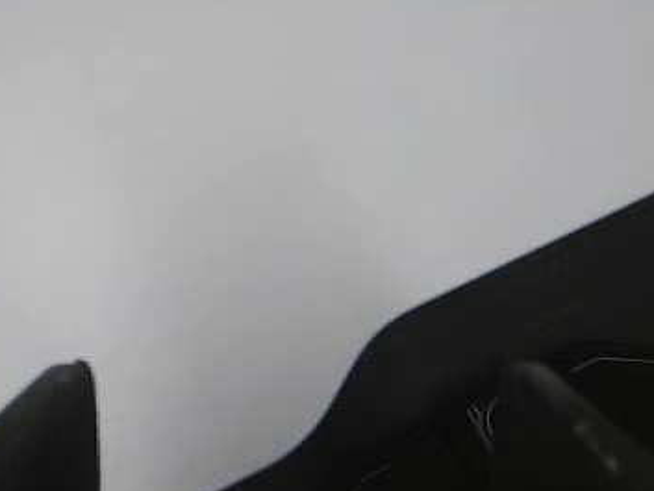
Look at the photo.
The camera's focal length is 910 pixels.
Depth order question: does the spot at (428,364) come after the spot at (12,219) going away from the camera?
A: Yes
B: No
A

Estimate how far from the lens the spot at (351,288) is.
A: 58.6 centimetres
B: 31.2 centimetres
B

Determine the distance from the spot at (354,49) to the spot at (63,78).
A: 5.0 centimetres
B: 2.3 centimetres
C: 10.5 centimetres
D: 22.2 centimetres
C

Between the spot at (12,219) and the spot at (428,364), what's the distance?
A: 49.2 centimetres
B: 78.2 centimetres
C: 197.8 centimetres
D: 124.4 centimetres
B

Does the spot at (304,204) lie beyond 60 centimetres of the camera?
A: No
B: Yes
A

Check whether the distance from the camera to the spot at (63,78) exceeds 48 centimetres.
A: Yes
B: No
B

